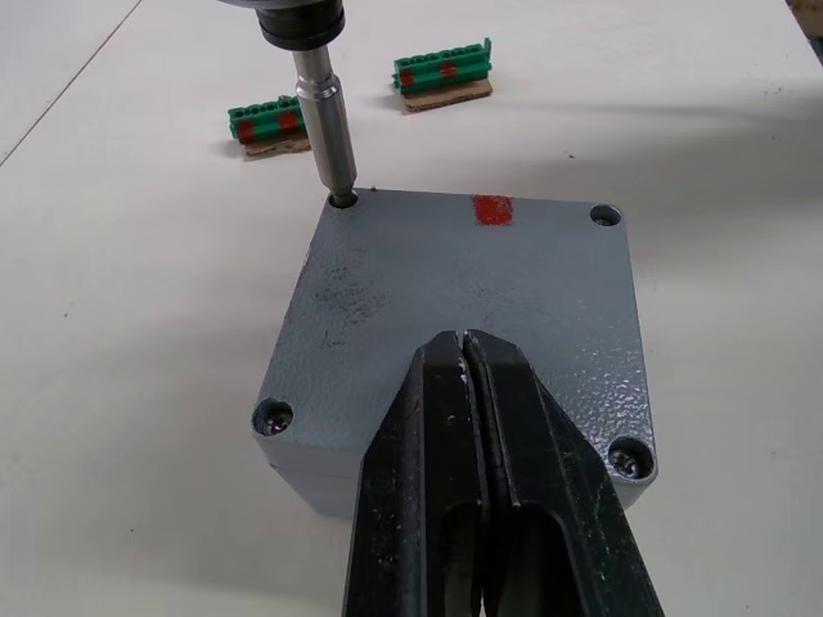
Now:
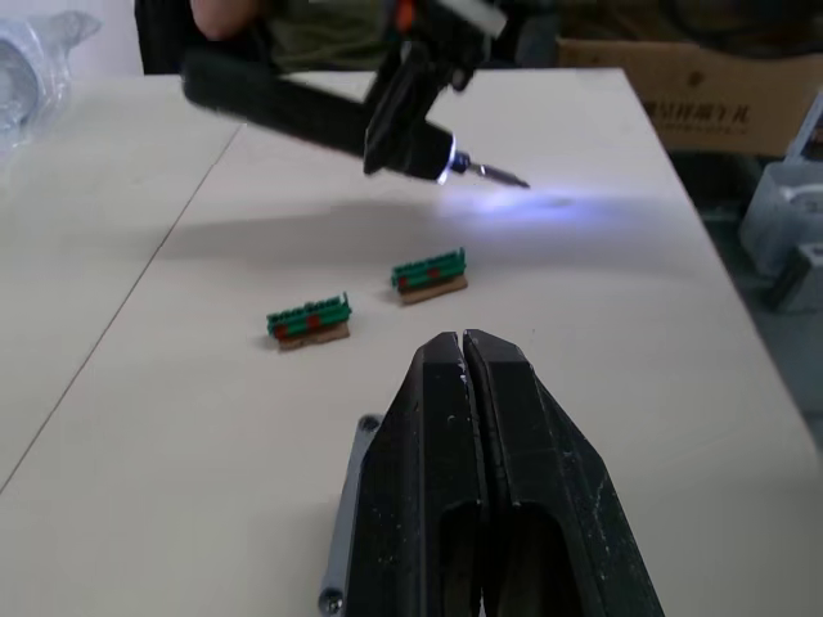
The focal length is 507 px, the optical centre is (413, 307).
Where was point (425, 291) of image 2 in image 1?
[436, 95]
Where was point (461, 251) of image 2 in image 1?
[486, 44]
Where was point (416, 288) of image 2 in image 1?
[424, 91]
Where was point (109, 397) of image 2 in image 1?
[28, 205]
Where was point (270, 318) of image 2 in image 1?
[233, 112]
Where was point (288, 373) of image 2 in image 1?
[254, 183]
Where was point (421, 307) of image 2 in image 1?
[430, 117]
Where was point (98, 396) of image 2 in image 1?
[13, 203]
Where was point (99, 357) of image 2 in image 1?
[19, 161]
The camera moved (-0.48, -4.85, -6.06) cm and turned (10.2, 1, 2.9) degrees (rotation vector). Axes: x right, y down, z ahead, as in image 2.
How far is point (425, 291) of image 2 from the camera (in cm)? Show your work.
Match in image 1: (436, 95)
Lens distortion: small
Without the rotation = (436, 95) rotated by (-10.2, -1, -2.9) degrees = (418, 194)
Shift in y = 194 - 291 = -97 px
Pixels from centre = 194 - 307 = -113 px
Depth = (focal length · move down - pixels from centre · move ahead) / shift = (507 · (-4.85) - (-113) · (-6.06)) / (-97) = (-2458.95 - 684.78) / (-97) = -3143.73 / (-97) = 32.4 cm
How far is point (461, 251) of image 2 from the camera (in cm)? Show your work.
Match in image 1: (486, 44)
Lens distortion: small
Without the rotation = (486, 44) rotated by (-10.2, -1, -2.9) degrees = (462, 147)
Shift in y = 147 - 251 = -104 px
Pixels from centre = 147 - 307 = -160 px
Depth = (focal length · move down - pixels from centre · move ahead) / shift = (507 · (-4.85) - (-160) · (-6.06)) / (-104) = (-2458.95 - 969.6) / (-104) = -3428.55 / (-104) = 33.0 cm
